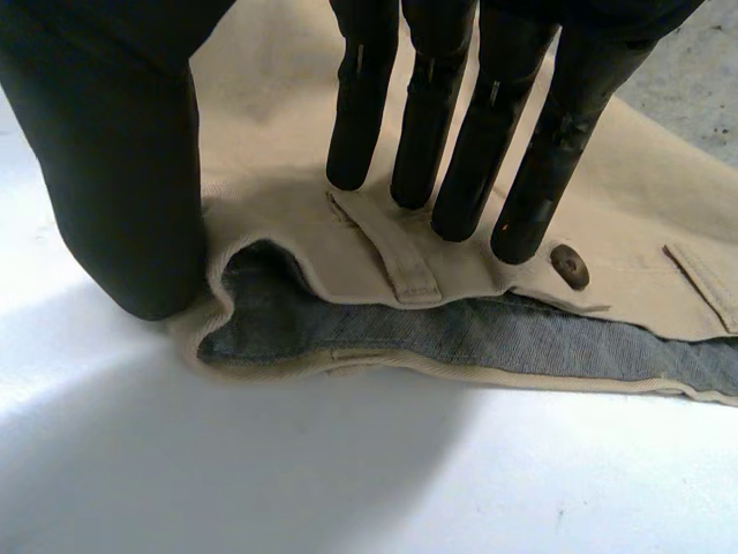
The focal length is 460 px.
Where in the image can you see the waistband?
[646,196]

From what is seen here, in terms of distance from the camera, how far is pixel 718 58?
1.746 ft

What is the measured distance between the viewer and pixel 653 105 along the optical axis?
58.1cm

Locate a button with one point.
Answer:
(565,264)

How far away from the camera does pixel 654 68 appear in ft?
1.868
